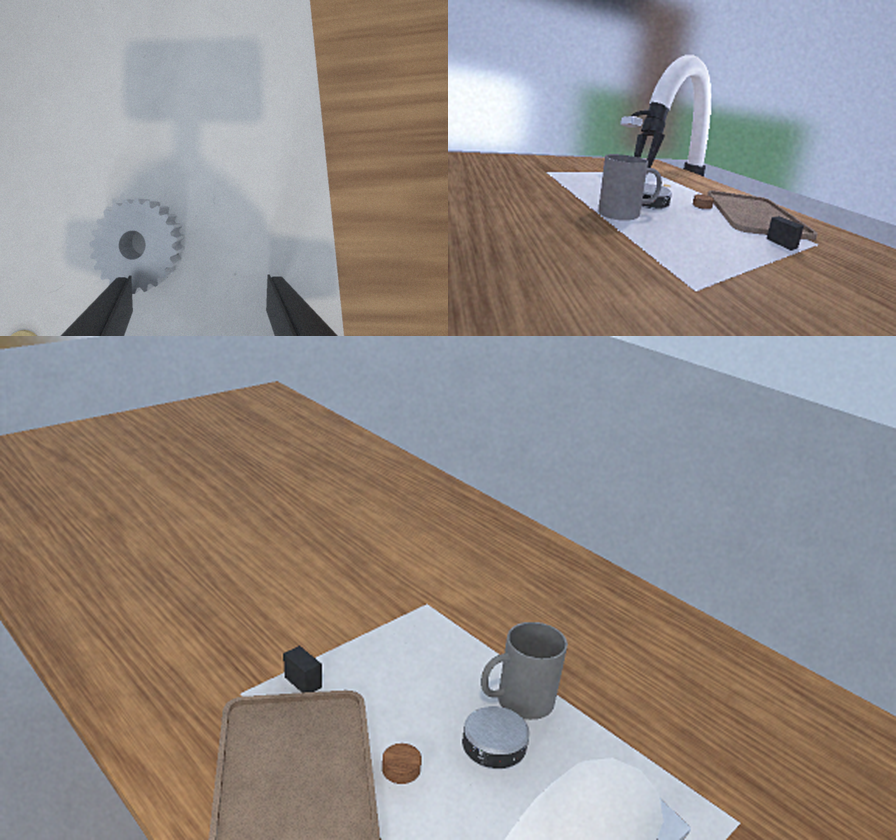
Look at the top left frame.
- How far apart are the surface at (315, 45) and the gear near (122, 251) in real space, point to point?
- 5.5 inches
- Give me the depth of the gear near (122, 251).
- 5.4 inches
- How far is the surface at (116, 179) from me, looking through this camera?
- 6.1 inches
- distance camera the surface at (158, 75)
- 6.3 inches
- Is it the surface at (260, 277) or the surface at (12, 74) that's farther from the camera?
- the surface at (12, 74)
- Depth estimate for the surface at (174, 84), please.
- 6.3 inches
